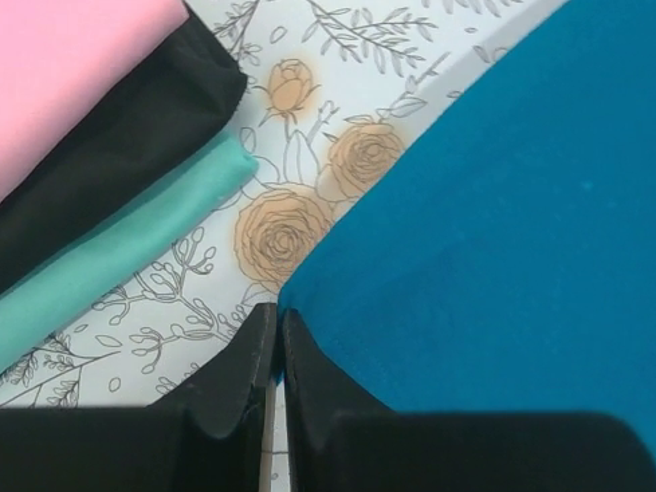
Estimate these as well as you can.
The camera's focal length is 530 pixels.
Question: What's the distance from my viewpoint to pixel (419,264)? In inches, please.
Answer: Its depth is about 6.7 inches.

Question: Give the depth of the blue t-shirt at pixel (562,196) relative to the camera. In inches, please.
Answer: Maybe 6.7 inches.

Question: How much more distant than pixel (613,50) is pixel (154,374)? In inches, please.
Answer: 1.2 inches.

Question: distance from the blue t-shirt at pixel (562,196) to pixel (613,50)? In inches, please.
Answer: It's about 1.8 inches.

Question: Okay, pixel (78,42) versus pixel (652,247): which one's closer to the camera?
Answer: I'd say pixel (78,42).

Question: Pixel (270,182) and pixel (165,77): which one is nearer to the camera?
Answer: That's pixel (165,77).

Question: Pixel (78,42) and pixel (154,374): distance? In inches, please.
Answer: Roughly 4.7 inches in a straight line.

